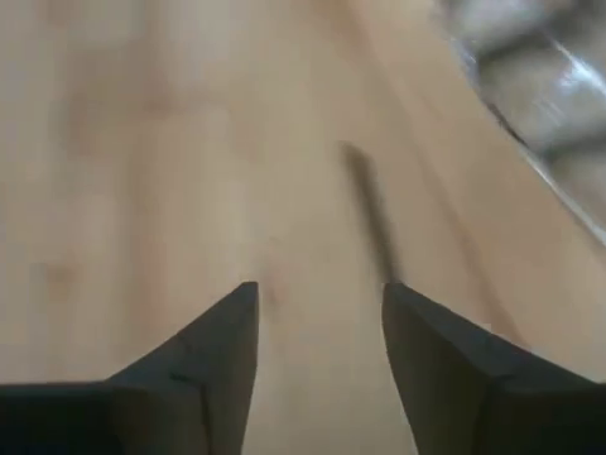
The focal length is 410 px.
the spot at pixel (234, 406) camera depth	7 centimetres
the spot at pixel (383, 344) depth	16 centimetres
proximity winner the spot at pixel (11, 71) vs the spot at pixel (289, 158)	The spot at pixel (289, 158)
camera depth of the spot at pixel (309, 33)	26 centimetres
the spot at pixel (538, 90) depth from viewpoint	23 centimetres
the spot at pixel (124, 101) observed depth	24 centimetres
3D distance between the spot at pixel (234, 406) and the spot at pixel (124, 101)	22 centimetres
